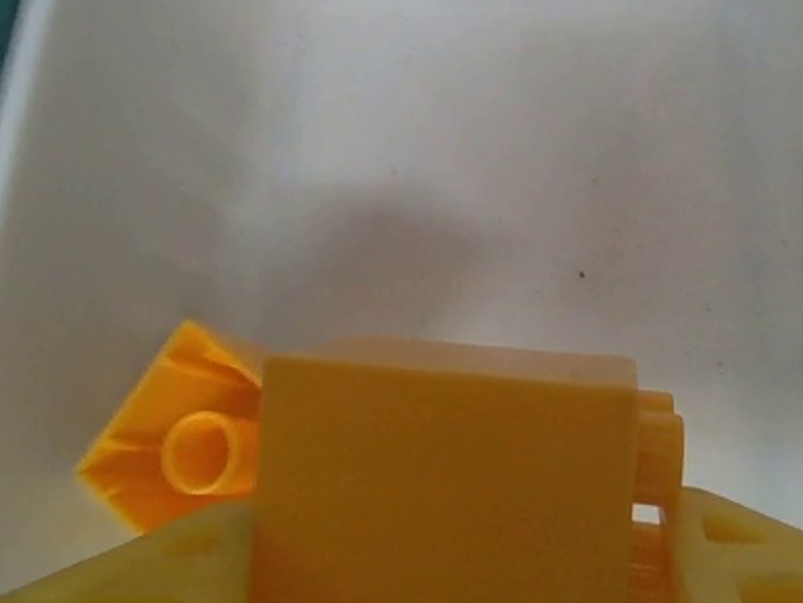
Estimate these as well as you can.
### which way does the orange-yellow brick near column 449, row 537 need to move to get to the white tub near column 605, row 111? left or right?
Right

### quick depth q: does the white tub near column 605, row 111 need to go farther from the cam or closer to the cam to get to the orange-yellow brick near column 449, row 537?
Closer

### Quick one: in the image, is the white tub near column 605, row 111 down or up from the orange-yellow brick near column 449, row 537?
Up

